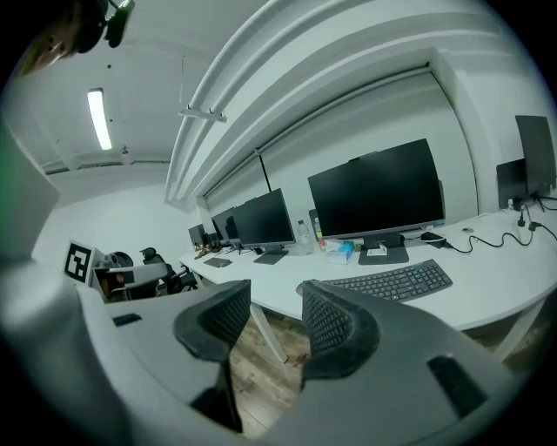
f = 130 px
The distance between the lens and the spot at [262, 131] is 105.3 centimeters.
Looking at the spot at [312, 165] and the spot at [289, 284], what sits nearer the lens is the spot at [289, 284].
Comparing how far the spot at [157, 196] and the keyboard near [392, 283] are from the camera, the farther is the spot at [157, 196].
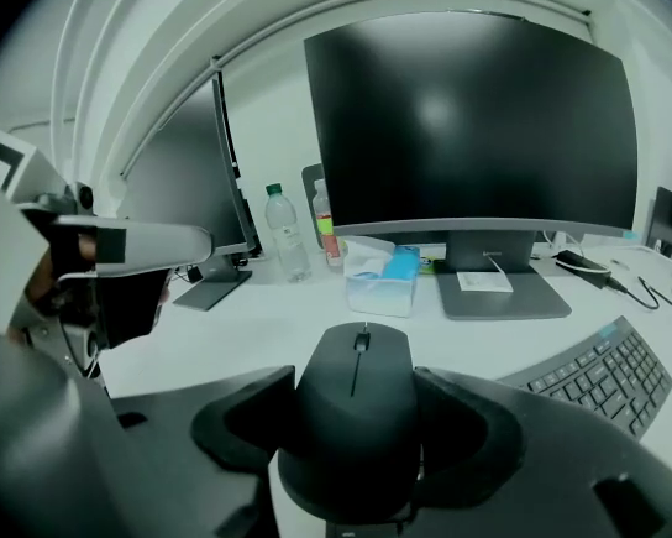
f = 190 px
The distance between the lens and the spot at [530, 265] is 27.5 centimeters.
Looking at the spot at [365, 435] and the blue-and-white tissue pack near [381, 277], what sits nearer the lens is the spot at [365, 435].
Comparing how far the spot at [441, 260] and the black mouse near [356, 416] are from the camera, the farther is the spot at [441, 260].
